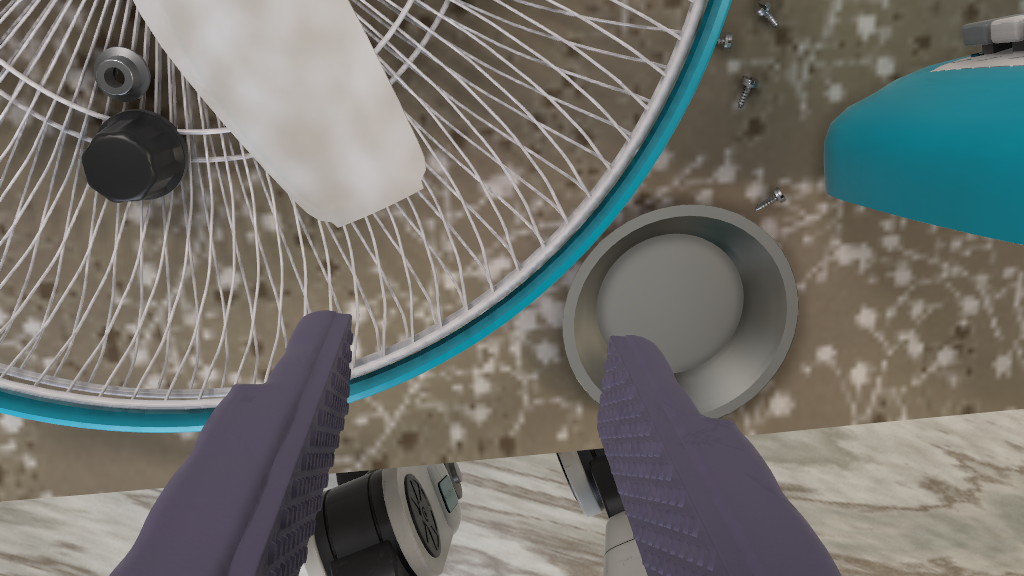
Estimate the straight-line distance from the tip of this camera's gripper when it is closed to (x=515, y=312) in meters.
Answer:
0.151

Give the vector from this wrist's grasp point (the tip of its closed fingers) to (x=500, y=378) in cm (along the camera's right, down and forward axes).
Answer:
(0.2, 2.9, 27.0)

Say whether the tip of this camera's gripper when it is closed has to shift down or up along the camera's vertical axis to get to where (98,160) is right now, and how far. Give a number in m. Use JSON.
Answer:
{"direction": "up", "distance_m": 0.074}

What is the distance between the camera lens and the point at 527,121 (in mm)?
434

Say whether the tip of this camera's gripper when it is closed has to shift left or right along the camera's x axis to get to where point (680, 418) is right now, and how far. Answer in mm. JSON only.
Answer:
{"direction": "right", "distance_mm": 38}

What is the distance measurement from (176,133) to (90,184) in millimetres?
43

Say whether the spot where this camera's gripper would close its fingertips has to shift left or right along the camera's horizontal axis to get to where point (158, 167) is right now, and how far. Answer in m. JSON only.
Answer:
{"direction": "left", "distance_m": 0.145}

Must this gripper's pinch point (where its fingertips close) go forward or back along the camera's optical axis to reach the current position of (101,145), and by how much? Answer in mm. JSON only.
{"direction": "forward", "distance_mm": 174}

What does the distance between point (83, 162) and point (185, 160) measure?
0.043 m

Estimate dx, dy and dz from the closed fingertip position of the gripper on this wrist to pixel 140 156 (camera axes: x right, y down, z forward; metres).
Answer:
(-0.150, -0.076, 0.176)

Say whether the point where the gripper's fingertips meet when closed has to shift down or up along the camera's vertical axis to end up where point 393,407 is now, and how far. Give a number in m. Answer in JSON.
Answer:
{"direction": "down", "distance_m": 0.044}

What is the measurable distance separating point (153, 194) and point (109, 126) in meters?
0.034

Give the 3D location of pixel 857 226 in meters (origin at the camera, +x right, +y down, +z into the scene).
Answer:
(0.179, -0.032, 0.466)

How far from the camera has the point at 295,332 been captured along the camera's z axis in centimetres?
18.6

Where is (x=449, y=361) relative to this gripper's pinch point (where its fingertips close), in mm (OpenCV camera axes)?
(-25, 19, 265)

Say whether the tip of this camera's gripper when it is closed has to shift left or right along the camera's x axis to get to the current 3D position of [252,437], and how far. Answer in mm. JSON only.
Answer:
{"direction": "left", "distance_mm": 32}

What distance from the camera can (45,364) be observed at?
0.454 meters

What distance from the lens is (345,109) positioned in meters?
0.360

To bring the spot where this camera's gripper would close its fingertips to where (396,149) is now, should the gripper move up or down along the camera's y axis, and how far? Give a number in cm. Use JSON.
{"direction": "up", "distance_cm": 7.5}

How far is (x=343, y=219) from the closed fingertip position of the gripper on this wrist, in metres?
0.194
